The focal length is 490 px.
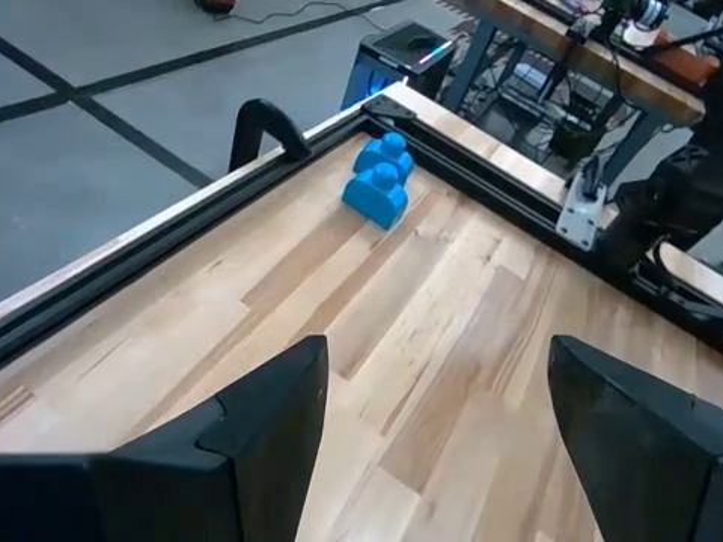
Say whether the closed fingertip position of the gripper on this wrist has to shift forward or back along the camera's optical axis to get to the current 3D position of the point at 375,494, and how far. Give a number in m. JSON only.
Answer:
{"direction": "forward", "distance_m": 0.229}

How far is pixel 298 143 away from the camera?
1.745ft

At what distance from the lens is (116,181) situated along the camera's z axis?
5.517 ft

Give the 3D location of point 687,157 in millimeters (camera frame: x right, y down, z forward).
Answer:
(334, -117, 472)

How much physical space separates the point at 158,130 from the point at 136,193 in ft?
1.247

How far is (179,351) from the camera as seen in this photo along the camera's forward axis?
1.211 ft

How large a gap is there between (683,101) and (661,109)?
0.055 metres

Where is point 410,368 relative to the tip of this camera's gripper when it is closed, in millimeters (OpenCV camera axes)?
(24, 63, 308)

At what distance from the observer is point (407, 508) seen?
33.6cm

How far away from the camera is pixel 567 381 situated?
94mm

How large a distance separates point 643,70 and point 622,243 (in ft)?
3.706

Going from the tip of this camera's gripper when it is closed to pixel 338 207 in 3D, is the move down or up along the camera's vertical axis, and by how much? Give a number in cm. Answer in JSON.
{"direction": "up", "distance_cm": 8.9}

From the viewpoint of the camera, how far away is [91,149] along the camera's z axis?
1.751m

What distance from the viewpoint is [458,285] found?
1.658 ft

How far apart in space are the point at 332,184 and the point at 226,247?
0.158 meters

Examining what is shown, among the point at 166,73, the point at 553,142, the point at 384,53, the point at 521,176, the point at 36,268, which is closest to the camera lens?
the point at 521,176

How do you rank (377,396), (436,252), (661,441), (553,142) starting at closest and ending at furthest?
(661,441)
(377,396)
(436,252)
(553,142)

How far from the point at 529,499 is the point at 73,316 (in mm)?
364

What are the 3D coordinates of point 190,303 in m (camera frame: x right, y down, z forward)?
(-0.135, 0.026, 0.398)

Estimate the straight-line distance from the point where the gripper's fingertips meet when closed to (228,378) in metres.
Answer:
0.287

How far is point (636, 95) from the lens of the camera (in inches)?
53.73

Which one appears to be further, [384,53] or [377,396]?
[384,53]

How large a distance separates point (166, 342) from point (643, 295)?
0.531 metres

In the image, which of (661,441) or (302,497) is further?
(302,497)

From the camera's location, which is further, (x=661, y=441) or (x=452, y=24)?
(x=452, y=24)

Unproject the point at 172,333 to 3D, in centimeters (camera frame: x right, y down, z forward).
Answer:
(-14.1, 4.7, 37.6)

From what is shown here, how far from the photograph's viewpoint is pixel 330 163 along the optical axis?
0.580 metres
